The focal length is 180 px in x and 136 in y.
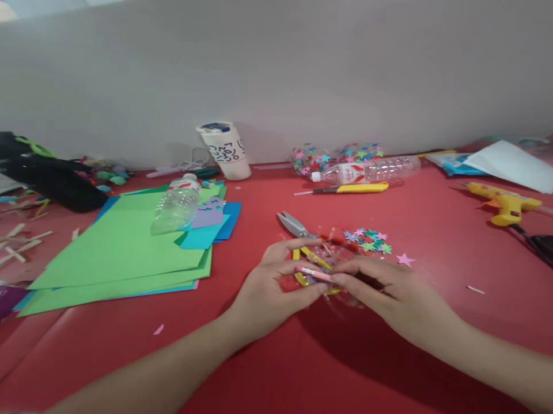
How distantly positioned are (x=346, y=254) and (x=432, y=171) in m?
0.39

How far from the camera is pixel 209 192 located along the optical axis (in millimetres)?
488

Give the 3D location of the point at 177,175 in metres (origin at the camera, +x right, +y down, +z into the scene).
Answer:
(-0.305, -0.130, 0.587)

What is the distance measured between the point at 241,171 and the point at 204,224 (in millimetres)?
226

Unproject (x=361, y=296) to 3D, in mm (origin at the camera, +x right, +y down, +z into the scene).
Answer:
(76, 106, 157)

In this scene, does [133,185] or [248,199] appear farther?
[133,185]

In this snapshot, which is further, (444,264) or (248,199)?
(248,199)

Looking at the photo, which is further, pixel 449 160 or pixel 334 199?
pixel 449 160

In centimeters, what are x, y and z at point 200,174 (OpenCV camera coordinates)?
(-23.3, -13.4, 58.0)

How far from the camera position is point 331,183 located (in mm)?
457

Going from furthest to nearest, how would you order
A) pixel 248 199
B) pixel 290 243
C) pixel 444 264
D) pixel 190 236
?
pixel 248 199
pixel 190 236
pixel 444 264
pixel 290 243

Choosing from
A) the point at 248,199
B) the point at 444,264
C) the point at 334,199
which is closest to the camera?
the point at 444,264

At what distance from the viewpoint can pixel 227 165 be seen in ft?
1.64

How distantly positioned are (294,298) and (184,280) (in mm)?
198

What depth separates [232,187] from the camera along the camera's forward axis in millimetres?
502

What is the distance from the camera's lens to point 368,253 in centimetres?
27.5

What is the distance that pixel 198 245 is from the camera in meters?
0.34

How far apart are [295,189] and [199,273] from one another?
308 mm

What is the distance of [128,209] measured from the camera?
0.46 metres

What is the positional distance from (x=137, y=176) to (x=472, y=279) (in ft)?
2.80

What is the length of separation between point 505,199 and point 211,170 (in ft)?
2.25

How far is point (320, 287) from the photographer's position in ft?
0.59

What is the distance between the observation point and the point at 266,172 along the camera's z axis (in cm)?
55.2
